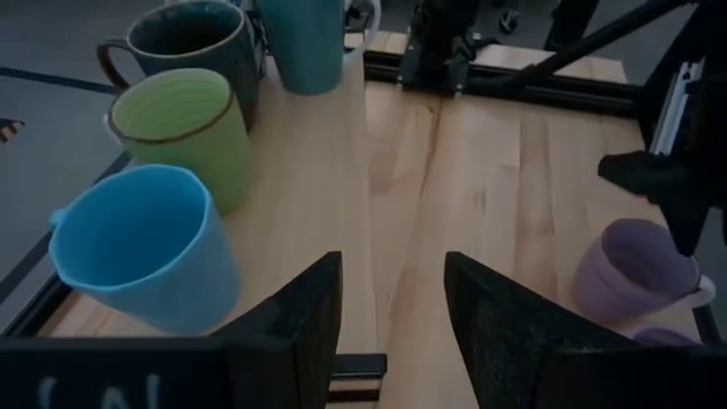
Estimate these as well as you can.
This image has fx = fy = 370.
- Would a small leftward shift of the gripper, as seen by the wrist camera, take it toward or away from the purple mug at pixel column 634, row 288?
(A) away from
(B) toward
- A
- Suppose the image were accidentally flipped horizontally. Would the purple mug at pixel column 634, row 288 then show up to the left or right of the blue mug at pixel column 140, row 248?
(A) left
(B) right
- A
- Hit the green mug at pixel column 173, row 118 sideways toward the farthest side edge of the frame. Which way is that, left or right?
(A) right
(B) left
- A
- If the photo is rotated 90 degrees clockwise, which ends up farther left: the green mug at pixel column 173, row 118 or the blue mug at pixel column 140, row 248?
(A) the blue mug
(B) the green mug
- A
